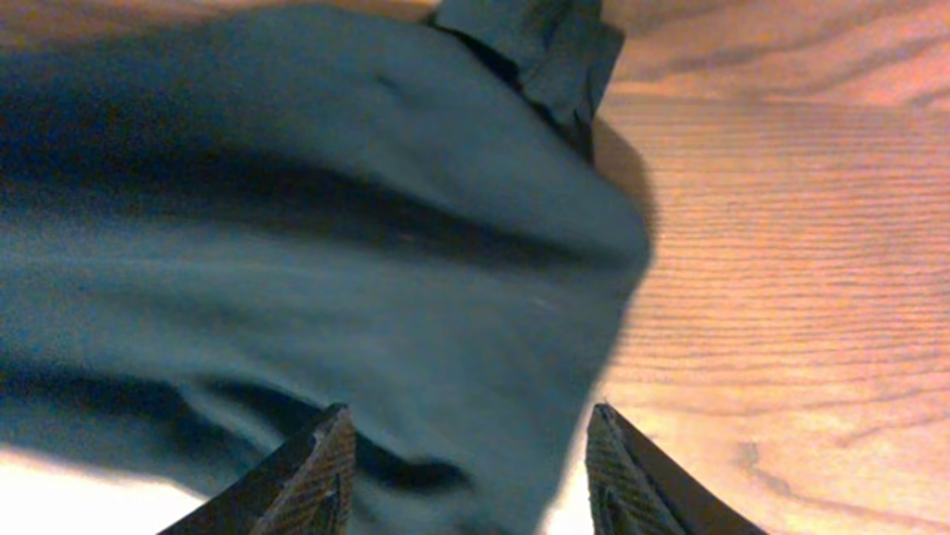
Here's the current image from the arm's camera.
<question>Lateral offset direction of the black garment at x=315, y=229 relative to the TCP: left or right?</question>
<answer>left</answer>
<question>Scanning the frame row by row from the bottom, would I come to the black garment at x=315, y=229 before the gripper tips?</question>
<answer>no</answer>
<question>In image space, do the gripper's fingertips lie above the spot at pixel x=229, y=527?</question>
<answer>yes</answer>
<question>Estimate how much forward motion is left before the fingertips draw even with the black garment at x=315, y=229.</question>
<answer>6.3 in</answer>
